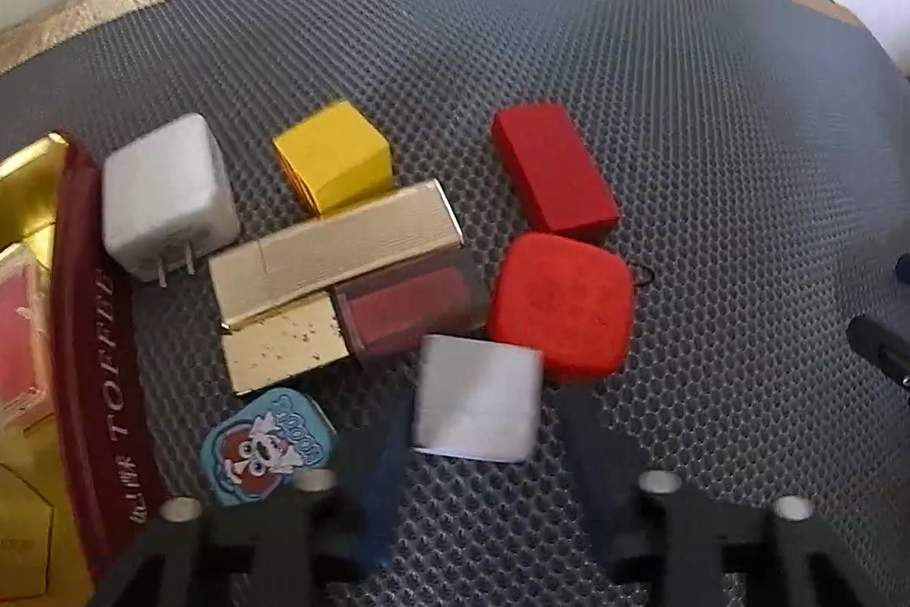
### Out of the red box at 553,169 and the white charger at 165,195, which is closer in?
The white charger

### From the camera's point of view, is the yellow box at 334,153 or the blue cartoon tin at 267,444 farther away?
The yellow box

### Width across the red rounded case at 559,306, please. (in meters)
0.045 m

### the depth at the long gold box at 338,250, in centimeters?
13.7 cm

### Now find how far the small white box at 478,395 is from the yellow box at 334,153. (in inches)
3.5 in

